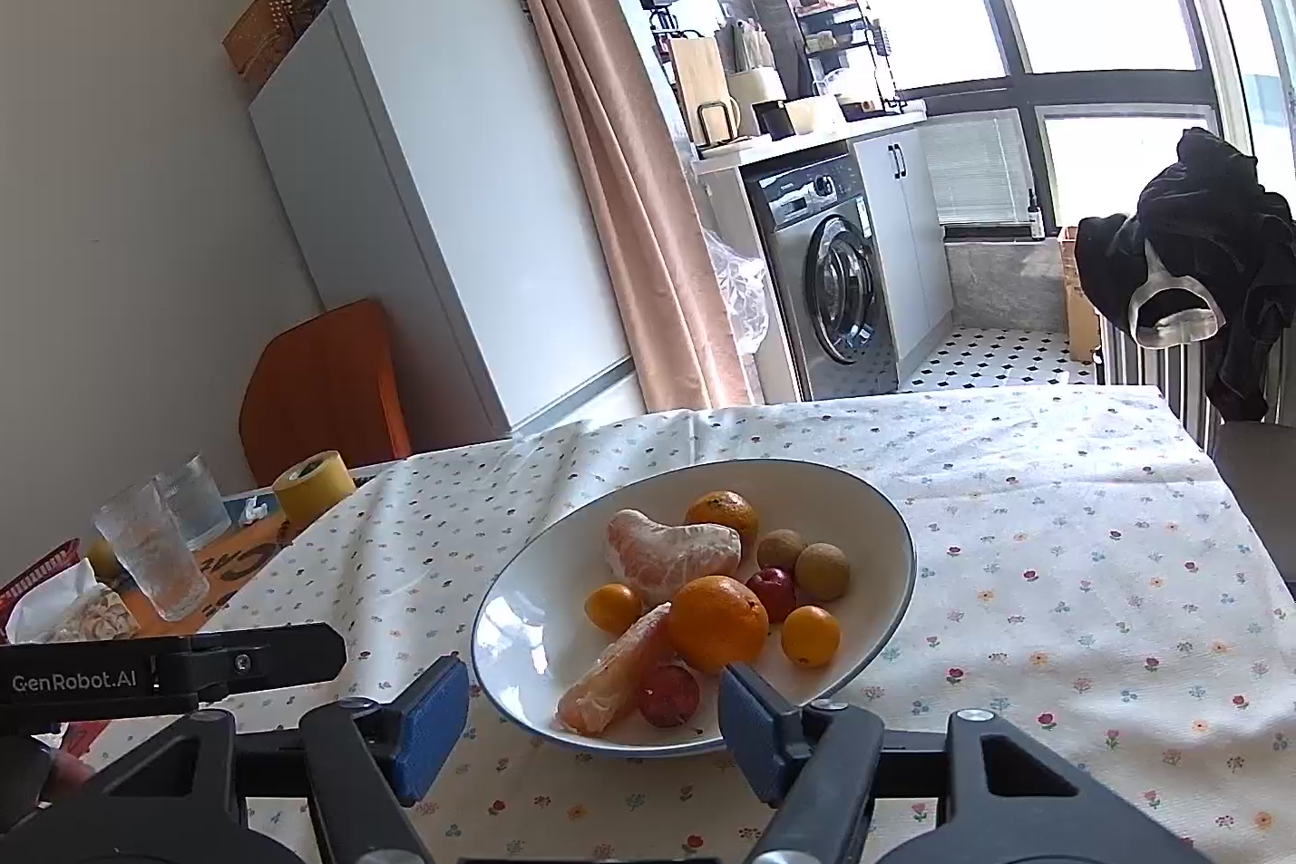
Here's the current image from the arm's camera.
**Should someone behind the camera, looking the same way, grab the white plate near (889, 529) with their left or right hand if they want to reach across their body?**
left

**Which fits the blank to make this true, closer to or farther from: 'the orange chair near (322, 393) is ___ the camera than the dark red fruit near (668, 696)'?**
farther from

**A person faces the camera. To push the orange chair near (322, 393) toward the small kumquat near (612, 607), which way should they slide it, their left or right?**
left

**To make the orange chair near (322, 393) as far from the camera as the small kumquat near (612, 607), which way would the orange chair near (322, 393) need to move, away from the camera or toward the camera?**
toward the camera

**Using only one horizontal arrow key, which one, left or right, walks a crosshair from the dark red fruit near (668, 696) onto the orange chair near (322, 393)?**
left

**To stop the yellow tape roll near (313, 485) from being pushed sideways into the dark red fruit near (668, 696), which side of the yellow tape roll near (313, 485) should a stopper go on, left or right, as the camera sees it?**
right

